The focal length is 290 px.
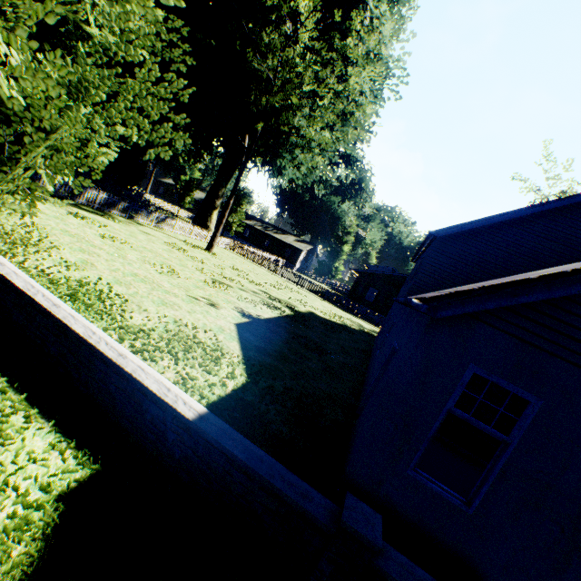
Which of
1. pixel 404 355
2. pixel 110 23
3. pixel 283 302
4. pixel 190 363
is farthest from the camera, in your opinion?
pixel 283 302

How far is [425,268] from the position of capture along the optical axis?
13906mm

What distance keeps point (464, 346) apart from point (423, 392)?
98 cm

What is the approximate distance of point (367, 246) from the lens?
73.7 meters

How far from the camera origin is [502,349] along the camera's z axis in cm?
439

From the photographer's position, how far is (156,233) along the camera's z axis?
71.5 ft

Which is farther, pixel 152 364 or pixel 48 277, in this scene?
pixel 48 277

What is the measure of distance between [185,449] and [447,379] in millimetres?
3975

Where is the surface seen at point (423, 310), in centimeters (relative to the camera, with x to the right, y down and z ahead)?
(211, 32, 461)

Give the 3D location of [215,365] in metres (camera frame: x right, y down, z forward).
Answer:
(-1.76, 1.76, 6.84)

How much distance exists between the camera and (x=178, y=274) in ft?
43.2

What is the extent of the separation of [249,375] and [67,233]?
980 centimetres

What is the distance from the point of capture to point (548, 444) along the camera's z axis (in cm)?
419

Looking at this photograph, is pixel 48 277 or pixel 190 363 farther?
pixel 48 277

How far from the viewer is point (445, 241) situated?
44.8 ft

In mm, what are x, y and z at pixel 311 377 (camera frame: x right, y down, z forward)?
(663, 2695, 9031)

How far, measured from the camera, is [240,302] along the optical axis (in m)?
13.7

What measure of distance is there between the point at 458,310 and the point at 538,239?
39.4 ft

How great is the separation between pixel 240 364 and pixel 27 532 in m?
5.13

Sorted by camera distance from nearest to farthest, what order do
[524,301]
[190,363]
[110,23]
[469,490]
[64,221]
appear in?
[110,23], [524,301], [190,363], [469,490], [64,221]

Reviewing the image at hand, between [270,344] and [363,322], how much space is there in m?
20.9

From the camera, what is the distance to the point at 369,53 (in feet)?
82.2

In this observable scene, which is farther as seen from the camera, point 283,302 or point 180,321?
point 283,302
